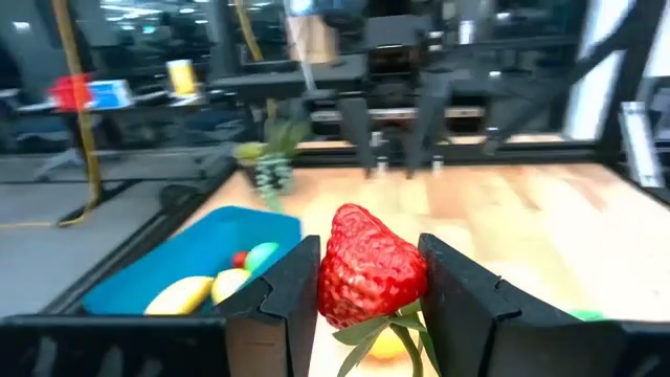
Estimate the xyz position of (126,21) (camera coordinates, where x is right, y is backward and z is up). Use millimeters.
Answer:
(-1873, -2963, 1507)

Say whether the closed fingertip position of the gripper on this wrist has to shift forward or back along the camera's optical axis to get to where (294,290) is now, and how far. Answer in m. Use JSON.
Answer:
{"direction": "back", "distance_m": 0.040}

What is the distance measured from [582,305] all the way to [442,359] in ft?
1.090

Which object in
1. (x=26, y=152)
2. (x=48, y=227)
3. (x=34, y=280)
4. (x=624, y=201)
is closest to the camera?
(x=624, y=201)

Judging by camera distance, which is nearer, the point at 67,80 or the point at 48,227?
the point at 67,80

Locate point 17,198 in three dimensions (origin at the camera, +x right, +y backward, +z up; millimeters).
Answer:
(-2702, -2826, -53)

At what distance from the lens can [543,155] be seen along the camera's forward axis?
640mm

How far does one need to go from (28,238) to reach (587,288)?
2.955 meters

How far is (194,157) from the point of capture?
11.404 ft

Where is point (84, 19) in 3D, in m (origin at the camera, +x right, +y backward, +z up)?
(-2.200, -2.906, 1.497)

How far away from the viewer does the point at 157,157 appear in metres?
3.579

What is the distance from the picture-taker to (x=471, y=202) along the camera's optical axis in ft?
1.731

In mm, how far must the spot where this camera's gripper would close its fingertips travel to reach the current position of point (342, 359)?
223

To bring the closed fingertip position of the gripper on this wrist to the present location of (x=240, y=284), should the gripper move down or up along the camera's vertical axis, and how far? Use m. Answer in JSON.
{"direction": "down", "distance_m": 0.073}

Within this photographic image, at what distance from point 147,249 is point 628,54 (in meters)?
0.791

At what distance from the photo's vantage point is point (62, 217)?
2450mm

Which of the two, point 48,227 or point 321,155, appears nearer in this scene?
point 321,155

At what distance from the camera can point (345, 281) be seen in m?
0.086

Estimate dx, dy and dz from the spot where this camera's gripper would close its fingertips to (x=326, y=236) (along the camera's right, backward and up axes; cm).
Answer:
(-2.7, -36.3, -4.2)

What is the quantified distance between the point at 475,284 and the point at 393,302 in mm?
22

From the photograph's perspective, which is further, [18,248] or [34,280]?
[18,248]

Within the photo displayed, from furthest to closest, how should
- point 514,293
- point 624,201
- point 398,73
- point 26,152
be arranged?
point 26,152 → point 624,201 → point 398,73 → point 514,293

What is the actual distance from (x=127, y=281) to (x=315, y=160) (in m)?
0.448

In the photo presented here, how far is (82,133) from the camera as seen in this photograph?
7.697ft

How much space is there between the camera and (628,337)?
0.035 metres

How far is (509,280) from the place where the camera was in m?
0.367

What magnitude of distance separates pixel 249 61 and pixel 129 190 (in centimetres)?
228.5
